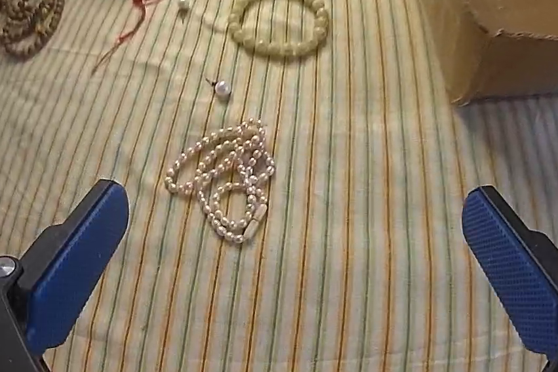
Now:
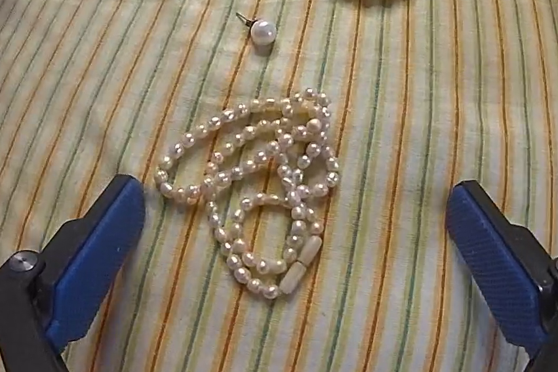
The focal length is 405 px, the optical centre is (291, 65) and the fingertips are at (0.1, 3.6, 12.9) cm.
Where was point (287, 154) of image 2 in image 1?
[242, 158]
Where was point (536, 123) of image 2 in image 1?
[409, 123]
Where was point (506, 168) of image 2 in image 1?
[387, 153]
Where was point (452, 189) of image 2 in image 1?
[349, 170]
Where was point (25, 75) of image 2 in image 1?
[70, 131]
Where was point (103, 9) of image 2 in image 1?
[118, 83]
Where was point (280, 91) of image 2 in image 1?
[235, 122]
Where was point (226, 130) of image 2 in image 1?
[205, 149]
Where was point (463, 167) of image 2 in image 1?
[355, 155]
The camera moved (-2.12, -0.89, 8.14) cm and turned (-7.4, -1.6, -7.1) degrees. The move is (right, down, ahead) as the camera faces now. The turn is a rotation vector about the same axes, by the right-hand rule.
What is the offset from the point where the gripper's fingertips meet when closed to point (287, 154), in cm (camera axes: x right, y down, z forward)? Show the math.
In image 1: (242, 158)
Lens distortion: small
Corrected for the turn = (242, 158) rotated by (7.4, 1.6, 7.1) degrees = (247, 98)
Shift in y = 98 − 154 = -56 px
Pixels from centre = 98 − 65 = 33 px
Depth = (focal length × move down − pixels from centre × move ahead) ÷ shift = (405 × (-0.89) − 33 × 8.14) ÷ (-56) = (-360.45 − 268.62) ÷ (-56) = -629.07 ÷ (-56) = 11.2 cm
Right of the camera = (x − centre x) × depth ÷ focal length = (287 − 291) × 11.2 ÷ 405 = -0.1 cm
Down from the camera = (y − centre y) × depth ÷ focal length = (154 − 65) × 11.2 ÷ 405 = 2.5 cm
Offset = (right, down, depth) − fingertips = (-0.1, 2.5, 11.2) − (0.1, 3.6, 12.9) = (-0.2, -1.1, -1.7) cm
Between the fingers? maybe
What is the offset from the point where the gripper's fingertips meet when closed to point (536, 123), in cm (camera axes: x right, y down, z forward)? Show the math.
In image 1: (409, 123)
Lens distortion: too large to triangulate
Estimated depth ≈ 12.0 cm
Right of the camera ≈ 8.4 cm
Down from the camera ≈ 2.0 cm
Offset = (right, down, depth) − fingertips = (8.4, 2.0, 12.0) − (0.1, 3.6, 12.9) = (8.3, -1.6, -0.9) cm
Between the fingers? no
